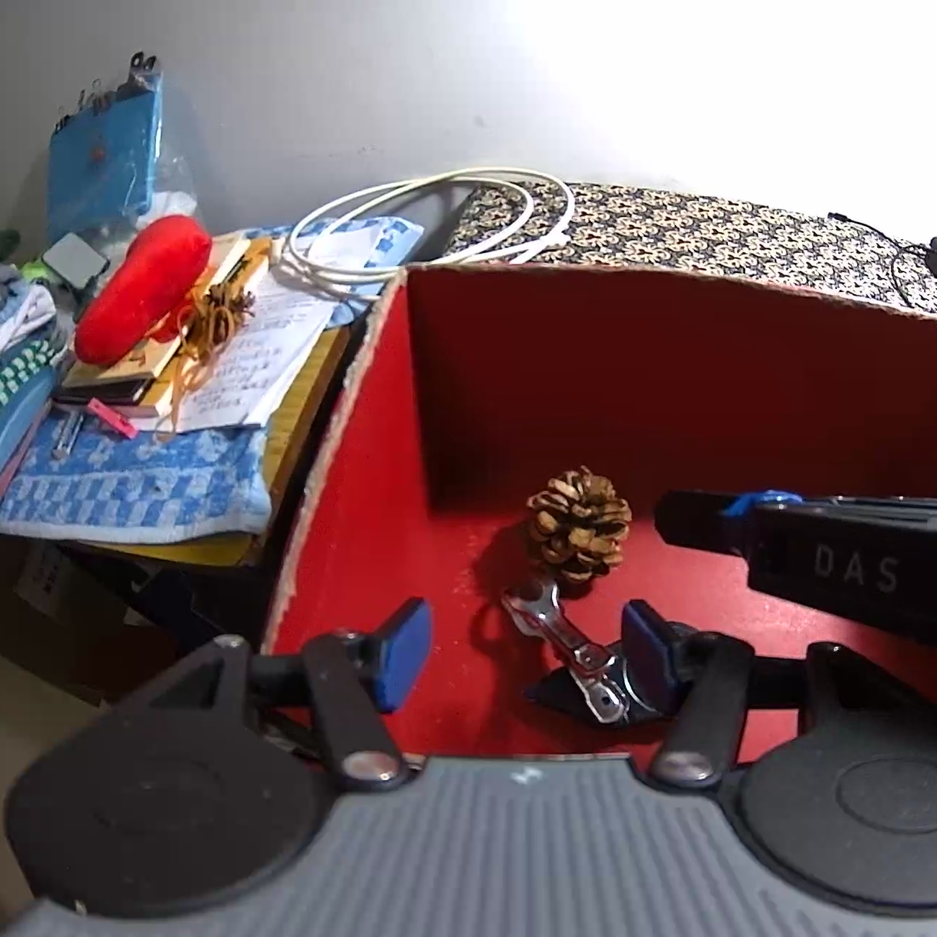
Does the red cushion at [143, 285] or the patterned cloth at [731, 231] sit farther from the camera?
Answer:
The patterned cloth.
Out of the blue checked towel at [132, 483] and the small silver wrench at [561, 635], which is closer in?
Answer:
The small silver wrench is nearer the lens.
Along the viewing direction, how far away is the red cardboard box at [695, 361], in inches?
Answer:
About 9.6 inches.
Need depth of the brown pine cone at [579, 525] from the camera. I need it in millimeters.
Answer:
250 millimeters.
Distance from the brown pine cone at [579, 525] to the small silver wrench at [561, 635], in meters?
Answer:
Roughly 0.054 meters in a straight line.
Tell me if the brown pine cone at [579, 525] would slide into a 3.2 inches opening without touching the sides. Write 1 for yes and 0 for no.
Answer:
1
